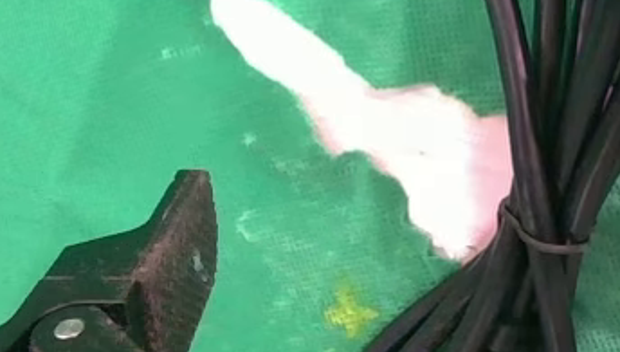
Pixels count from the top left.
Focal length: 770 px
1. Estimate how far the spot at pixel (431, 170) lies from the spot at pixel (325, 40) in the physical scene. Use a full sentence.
The 3D distance between the spot at pixel (325, 40) and the spot at pixel (431, 170) comes to 4.5cm.
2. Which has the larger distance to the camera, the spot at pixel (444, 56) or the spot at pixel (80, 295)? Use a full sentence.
From the camera's viewpoint, the farther of the spot at pixel (444, 56) and the spot at pixel (80, 295) is the spot at pixel (444, 56).
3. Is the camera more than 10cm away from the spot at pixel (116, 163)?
Yep.
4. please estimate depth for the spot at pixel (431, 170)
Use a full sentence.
The spot at pixel (431, 170) lies at roughly 20.8cm from the camera.
